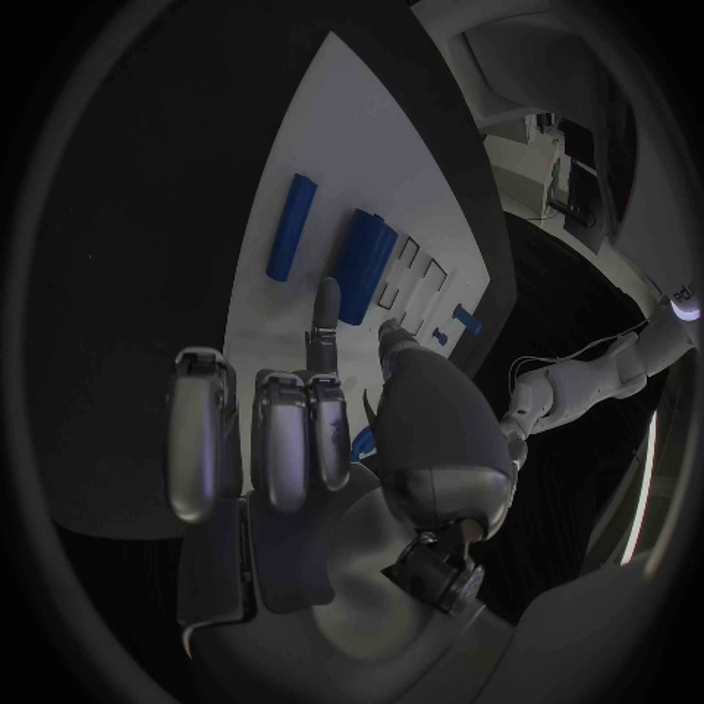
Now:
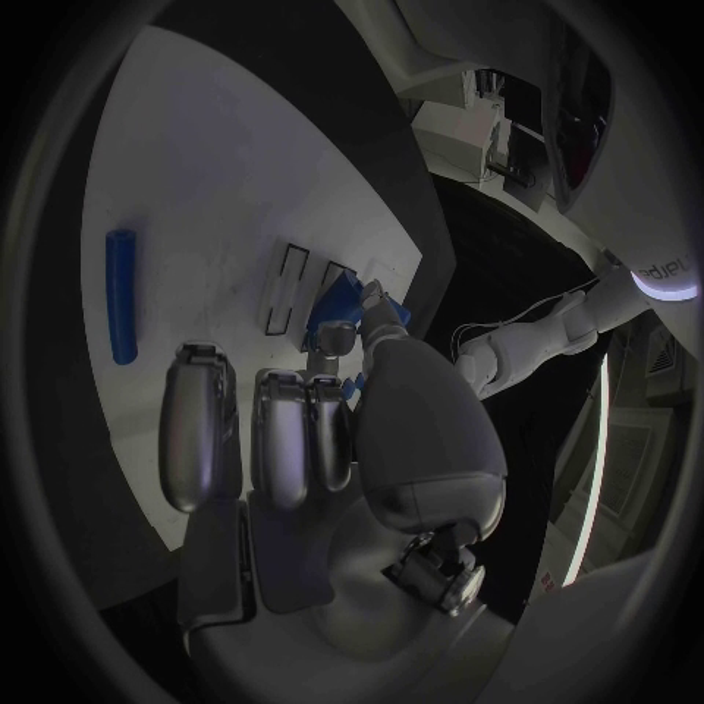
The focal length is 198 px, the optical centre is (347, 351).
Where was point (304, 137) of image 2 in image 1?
[422, 159]
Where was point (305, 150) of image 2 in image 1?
[422, 169]
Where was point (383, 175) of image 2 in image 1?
[468, 200]
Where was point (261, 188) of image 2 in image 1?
[393, 189]
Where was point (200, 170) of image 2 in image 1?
[358, 160]
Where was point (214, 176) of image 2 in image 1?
[367, 168]
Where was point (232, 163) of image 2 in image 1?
[378, 163]
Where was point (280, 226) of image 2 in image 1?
[401, 222]
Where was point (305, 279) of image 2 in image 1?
[413, 268]
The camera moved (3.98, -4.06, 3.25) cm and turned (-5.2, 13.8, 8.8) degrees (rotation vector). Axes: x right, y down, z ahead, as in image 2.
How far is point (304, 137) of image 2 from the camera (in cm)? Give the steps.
Match in image 1: (422, 159)
Lens distortion: too large to triangulate
Depth by eye ≈ 10.0 cm
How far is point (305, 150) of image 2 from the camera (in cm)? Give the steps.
Match in image 1: (422, 169)
Lens distortion: too large to triangulate
Depth by eye ≈ 10.6 cm
